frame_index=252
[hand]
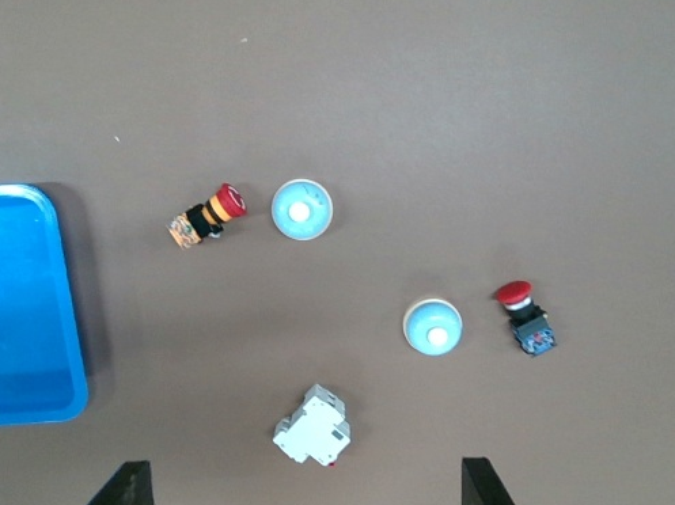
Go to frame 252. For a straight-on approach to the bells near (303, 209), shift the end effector 2.3 cm left and 8.5 cm up.
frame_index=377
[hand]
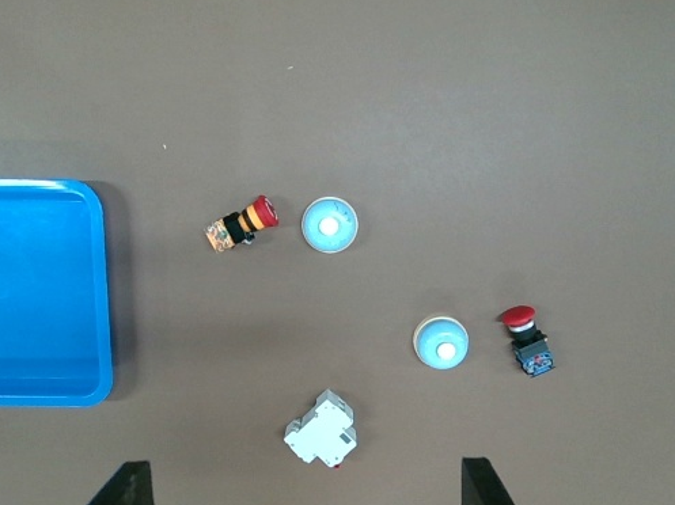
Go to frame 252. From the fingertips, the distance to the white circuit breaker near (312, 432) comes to 43.0 cm.
